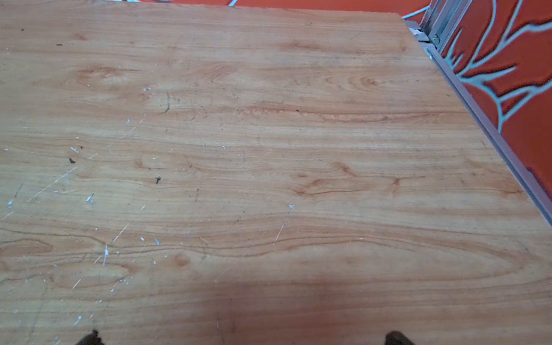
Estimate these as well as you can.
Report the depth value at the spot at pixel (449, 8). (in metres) 0.44 metres
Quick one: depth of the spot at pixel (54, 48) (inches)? 11 inches
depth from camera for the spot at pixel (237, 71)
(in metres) 0.30 metres
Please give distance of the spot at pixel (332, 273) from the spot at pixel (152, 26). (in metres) 0.32 metres
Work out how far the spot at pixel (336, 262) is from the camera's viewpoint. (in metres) 0.19 metres
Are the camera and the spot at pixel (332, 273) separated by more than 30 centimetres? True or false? False
